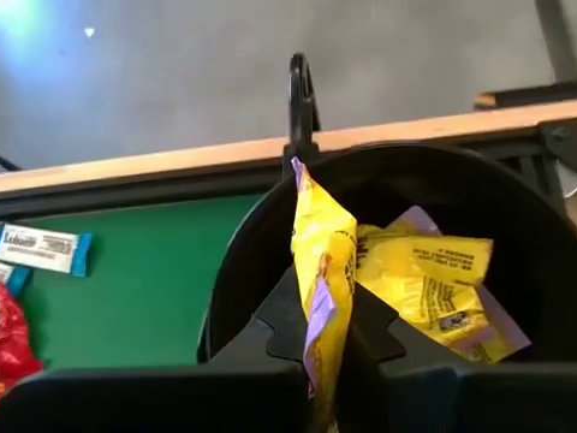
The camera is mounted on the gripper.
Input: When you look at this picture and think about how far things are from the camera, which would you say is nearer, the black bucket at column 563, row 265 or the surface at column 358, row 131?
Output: the black bucket at column 563, row 265
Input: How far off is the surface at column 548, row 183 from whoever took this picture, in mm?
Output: 241 mm
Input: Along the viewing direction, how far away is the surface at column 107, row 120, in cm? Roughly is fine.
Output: 140 cm
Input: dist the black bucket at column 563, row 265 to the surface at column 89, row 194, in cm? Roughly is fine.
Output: 31 cm
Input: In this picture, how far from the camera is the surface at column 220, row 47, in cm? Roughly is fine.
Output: 139 cm
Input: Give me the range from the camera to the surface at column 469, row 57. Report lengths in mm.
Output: 1216 mm
